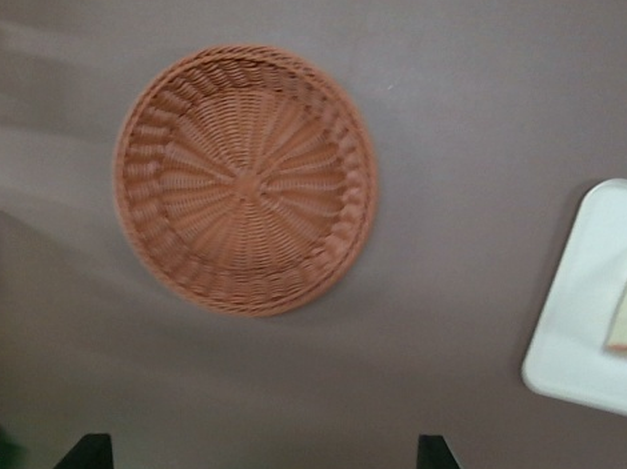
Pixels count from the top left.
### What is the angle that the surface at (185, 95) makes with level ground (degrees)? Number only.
54

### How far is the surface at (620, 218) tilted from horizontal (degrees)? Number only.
0

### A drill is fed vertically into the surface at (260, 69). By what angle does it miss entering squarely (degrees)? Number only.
59

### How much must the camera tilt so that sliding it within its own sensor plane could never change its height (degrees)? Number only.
9

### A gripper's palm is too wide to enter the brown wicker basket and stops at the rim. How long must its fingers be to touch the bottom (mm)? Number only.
46

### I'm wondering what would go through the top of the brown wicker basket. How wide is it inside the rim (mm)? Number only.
277

